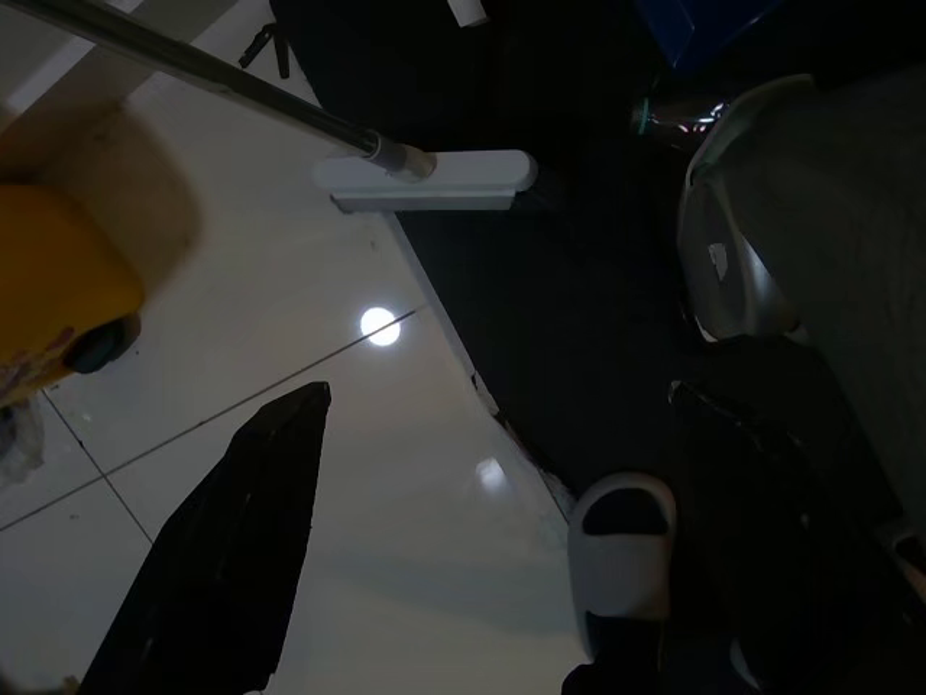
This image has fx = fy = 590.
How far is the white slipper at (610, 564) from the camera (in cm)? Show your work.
Actual size ≈ 9.8 cm
Endpoints: (570, 564), (669, 564)
Size in the image = 669 - 570 = 99 px
Distance from the camera = focal length · actual size / size in the image = 590 · 9.8 / 99 = 58.4 cm
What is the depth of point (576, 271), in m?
0.573
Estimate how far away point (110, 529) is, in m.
0.799
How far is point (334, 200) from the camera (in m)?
0.589
